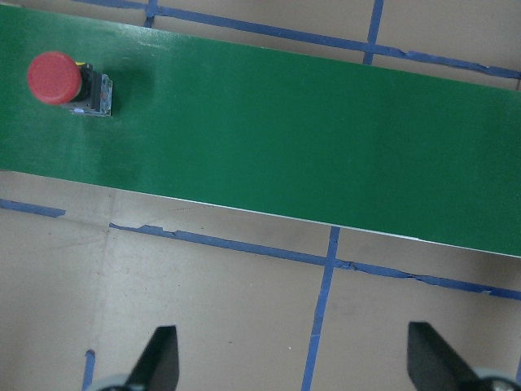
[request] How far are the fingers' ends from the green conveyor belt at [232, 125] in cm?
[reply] About 23.0 centimetres from the green conveyor belt at [232, 125].
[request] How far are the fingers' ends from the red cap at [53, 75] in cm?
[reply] About 24.9 centimetres from the red cap at [53, 75].
